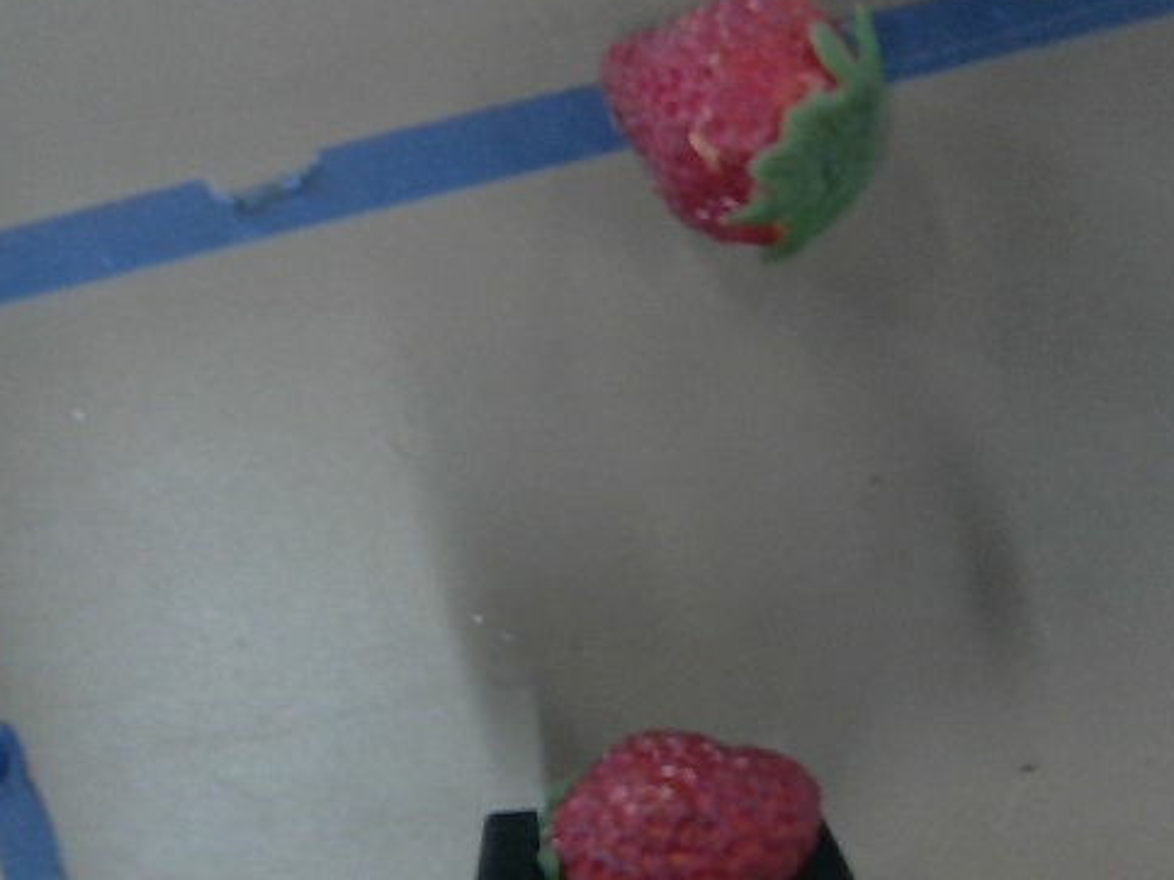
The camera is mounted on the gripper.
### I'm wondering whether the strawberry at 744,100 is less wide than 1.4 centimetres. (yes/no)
No

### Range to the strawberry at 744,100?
13.2 centimetres

